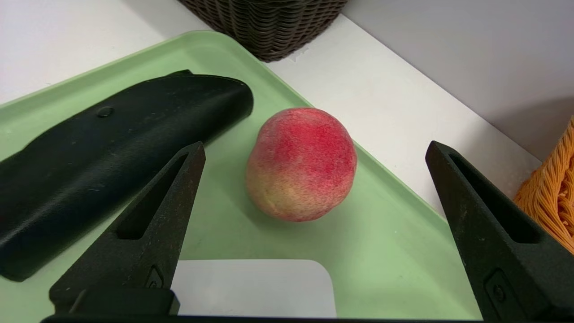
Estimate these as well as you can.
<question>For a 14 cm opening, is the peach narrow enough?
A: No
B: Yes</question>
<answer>B</answer>
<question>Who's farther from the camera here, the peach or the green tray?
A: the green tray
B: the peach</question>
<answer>A</answer>
